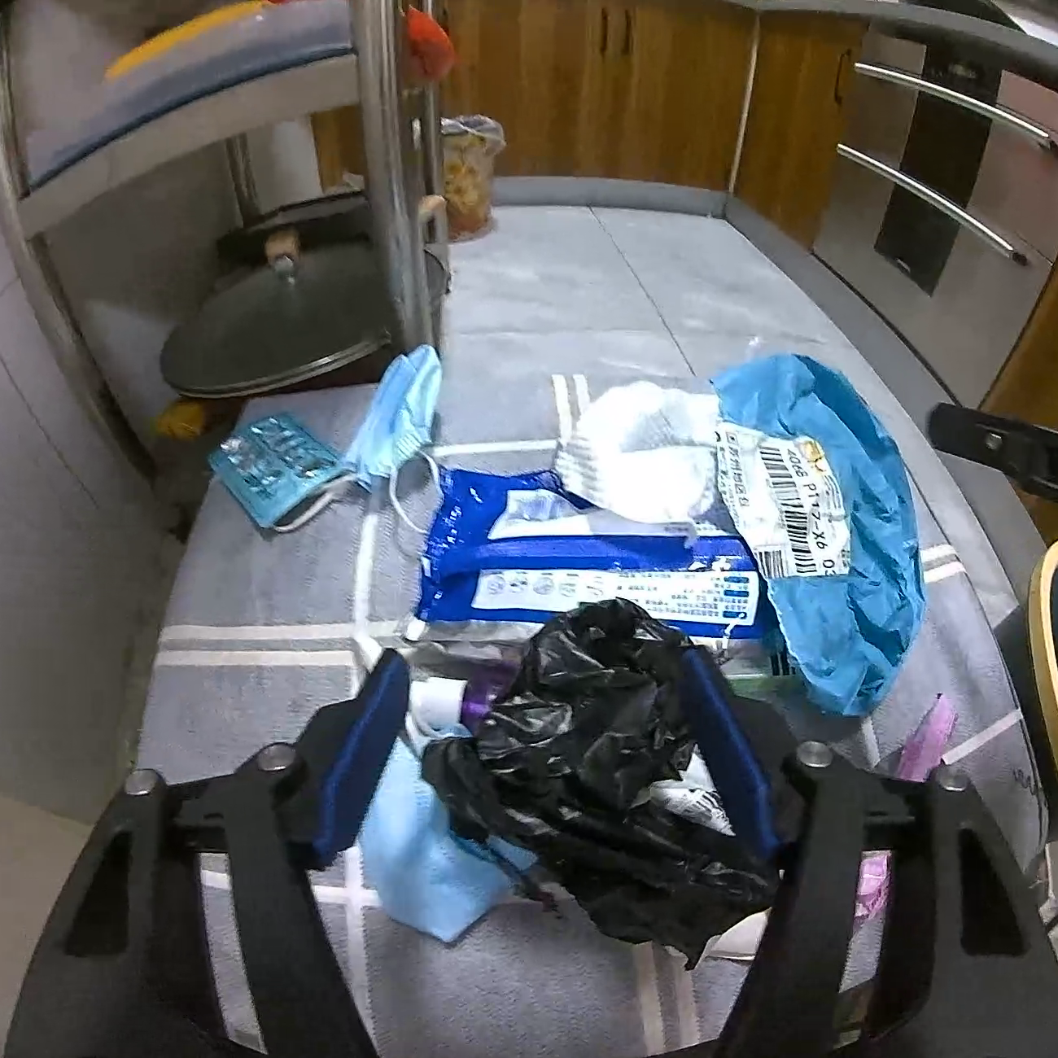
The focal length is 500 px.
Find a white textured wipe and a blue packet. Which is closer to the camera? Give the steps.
White textured wipe: pixel (639, 453), depth: about 21.3 cm
Blue packet: pixel (273, 465), depth: about 27.9 cm
Depths: 21.3 < 27.9
Answer: white textured wipe
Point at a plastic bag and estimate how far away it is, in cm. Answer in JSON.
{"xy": [567, 754], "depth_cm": 9.6}
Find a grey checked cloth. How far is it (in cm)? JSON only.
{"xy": [264, 615], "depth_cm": 23.0}
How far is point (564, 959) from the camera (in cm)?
14.4
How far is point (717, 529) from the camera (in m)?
0.195
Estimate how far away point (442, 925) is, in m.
0.136
